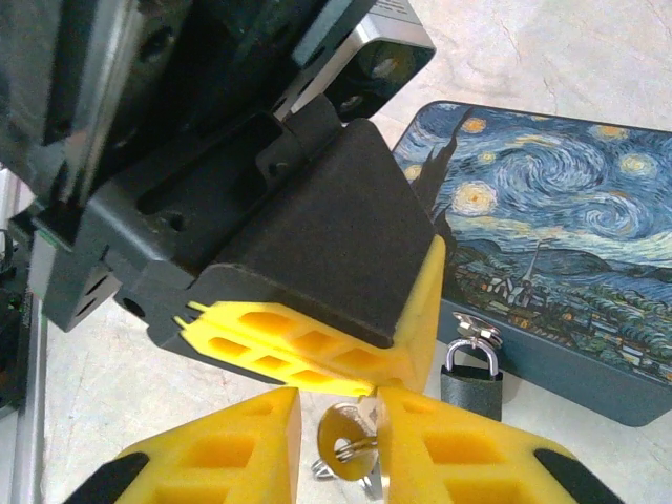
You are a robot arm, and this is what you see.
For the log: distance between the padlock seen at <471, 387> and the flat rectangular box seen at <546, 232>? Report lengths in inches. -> Best guess: 3.4 in.
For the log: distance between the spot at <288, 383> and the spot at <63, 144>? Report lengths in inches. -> Best guess: 2.9 in.
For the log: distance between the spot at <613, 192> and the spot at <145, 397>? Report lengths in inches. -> Best guess: 12.8 in.
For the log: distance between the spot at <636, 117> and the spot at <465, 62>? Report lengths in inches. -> Best guess: 6.1 in.
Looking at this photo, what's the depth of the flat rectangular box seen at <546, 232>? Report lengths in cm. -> Its depth is about 19.5 cm.
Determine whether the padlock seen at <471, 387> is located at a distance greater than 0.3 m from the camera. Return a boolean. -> False
